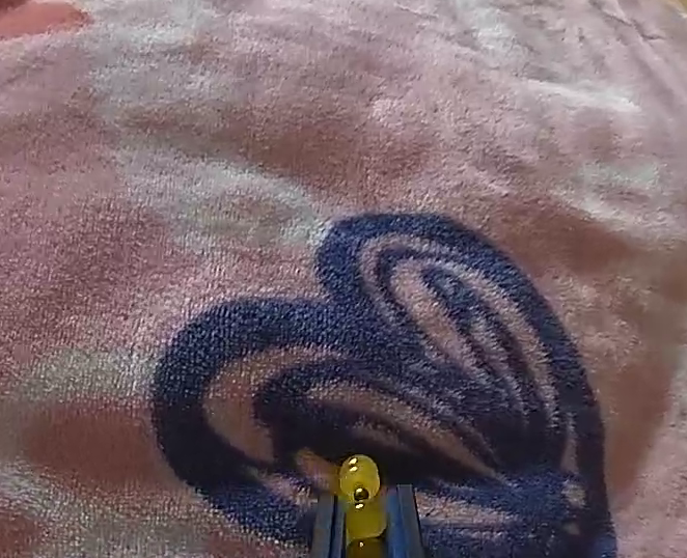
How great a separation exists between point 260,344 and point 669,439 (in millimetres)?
124

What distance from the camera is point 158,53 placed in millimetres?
217

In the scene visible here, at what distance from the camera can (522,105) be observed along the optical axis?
0.832ft

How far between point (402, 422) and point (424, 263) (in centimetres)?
5.1

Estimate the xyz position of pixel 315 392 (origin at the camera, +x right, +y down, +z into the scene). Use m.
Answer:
(-0.007, 0.027, 0.150)

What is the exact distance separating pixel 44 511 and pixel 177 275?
6.8cm

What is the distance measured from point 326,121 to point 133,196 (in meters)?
0.072

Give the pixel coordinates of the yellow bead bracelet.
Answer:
[361, 480]

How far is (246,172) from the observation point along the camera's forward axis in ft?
0.620

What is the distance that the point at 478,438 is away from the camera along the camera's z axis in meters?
0.154

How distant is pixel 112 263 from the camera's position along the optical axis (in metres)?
0.158

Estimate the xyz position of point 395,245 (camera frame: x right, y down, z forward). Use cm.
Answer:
(1.5, -1.0, 18.4)

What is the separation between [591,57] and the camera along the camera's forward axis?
31.2 cm

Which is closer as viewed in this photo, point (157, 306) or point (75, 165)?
point (157, 306)

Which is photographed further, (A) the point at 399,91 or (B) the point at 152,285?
(A) the point at 399,91

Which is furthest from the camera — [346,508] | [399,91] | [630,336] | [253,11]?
[253,11]

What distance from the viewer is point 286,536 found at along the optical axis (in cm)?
12.8

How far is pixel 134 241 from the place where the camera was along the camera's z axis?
164 millimetres
